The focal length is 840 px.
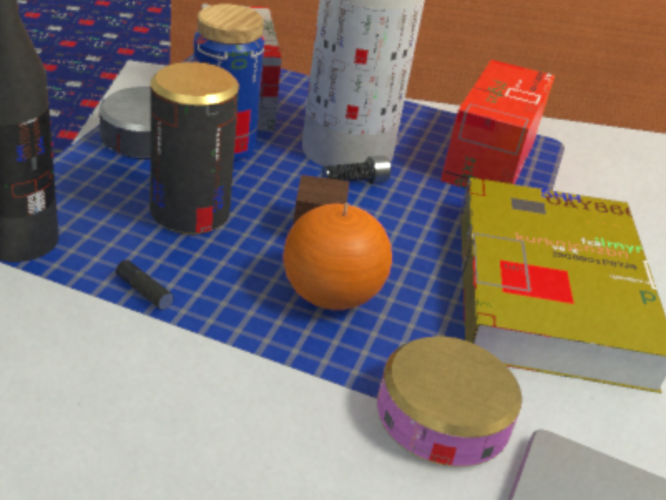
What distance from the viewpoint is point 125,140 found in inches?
29.04

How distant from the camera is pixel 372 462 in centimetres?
50.8

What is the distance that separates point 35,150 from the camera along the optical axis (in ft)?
1.872

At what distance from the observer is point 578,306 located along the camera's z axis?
60.5cm

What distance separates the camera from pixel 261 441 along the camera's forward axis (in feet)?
1.670

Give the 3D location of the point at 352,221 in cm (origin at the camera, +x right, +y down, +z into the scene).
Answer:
(1.3, -2.0, 58.6)

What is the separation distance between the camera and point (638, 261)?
0.661 meters

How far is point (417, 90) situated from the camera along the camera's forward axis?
3.925 ft

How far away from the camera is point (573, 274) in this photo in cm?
63.5

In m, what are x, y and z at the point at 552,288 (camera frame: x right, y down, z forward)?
(0.156, 0.027, 0.618)

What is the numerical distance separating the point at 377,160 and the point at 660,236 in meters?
0.253

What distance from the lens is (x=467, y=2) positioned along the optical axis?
1121 millimetres

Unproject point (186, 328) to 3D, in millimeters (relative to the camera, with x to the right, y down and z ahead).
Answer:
(-102, 54, 580)
